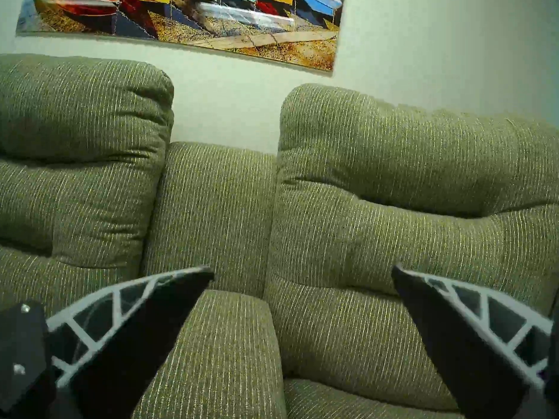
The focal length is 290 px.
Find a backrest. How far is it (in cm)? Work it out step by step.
Location: (465, 197)
Endpoints: (387, 401), (437, 111)
Apparent size = sqrt((437 - 387)**2 + (401 - 111)**2) = 294 px
Physical size ~ 63.1 cm
Depth = focal length * physical size / apparent size = 290 * 63.1 / 294 = 62.2 cm
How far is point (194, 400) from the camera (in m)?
0.313
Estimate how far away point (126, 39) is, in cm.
90.7
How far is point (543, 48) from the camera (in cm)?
112.8
